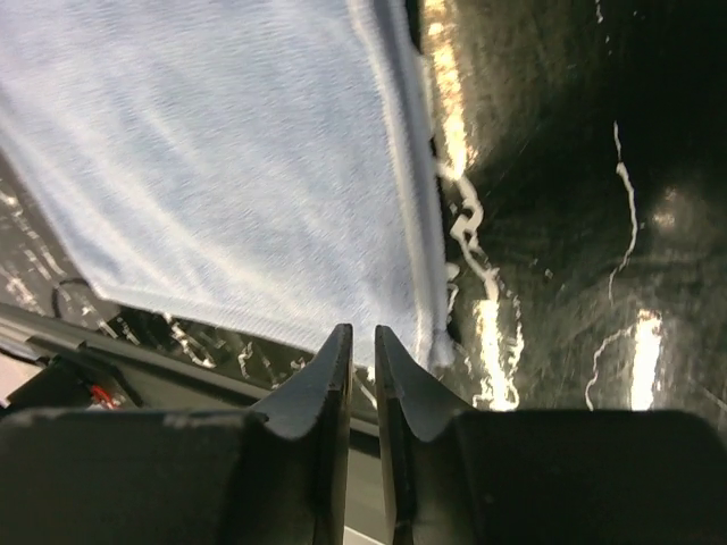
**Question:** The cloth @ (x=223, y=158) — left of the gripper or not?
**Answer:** Yes.

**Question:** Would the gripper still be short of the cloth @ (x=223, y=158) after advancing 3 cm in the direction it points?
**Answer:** Yes.

